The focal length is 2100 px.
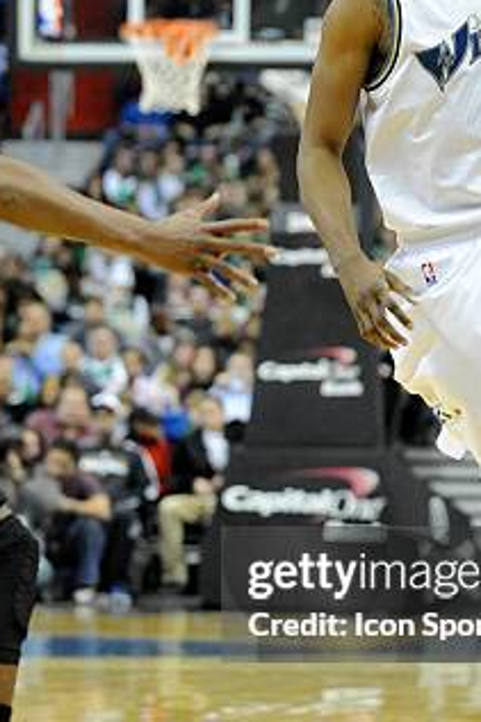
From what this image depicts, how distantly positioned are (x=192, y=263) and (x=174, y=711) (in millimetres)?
4031

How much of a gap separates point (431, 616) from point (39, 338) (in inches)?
188

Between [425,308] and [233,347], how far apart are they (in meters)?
9.73

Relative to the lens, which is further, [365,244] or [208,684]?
[365,244]

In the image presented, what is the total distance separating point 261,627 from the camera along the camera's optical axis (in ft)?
36.2

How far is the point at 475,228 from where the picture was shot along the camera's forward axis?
5273 millimetres

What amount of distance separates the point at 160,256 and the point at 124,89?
16.5 meters

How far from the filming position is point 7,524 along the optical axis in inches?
172

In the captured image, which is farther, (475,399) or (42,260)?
(42,260)

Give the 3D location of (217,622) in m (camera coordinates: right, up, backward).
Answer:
(-0.13, -1.45, -11.65)

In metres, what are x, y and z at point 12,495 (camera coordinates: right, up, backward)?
(-1.42, -0.84, -13.19)

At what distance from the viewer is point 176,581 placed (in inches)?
523

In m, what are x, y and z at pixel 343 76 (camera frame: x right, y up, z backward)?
(0.25, 0.71, -5.22)

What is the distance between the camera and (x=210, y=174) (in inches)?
701

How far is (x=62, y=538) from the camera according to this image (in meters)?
13.0

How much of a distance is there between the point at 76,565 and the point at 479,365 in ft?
26.1

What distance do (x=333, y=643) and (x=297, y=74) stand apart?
4448mm

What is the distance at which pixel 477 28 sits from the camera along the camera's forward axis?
5277 millimetres

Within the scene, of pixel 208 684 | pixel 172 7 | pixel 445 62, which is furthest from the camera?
pixel 172 7

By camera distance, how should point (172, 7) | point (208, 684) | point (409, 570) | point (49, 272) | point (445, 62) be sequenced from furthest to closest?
point (49, 272), point (172, 7), point (409, 570), point (208, 684), point (445, 62)

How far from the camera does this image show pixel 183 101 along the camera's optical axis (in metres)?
14.1

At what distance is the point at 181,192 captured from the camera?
17.5 m
